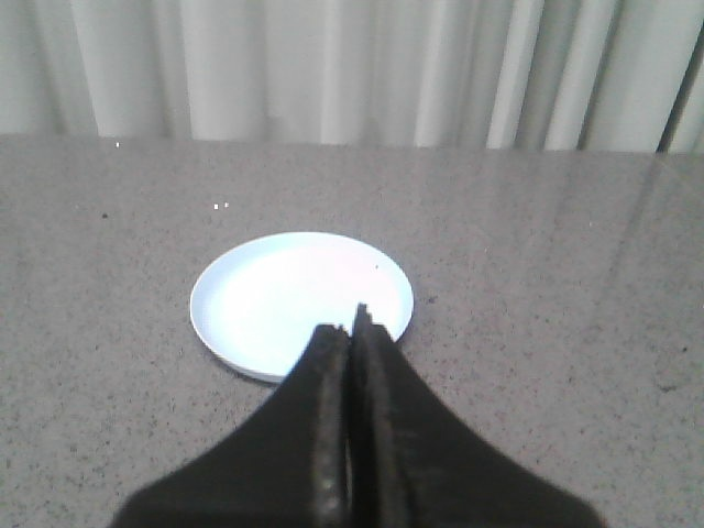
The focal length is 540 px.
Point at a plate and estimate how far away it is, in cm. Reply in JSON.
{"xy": [262, 296], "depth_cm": 48.1}
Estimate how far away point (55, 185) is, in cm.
63.9
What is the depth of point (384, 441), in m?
0.076
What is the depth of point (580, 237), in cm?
58.1
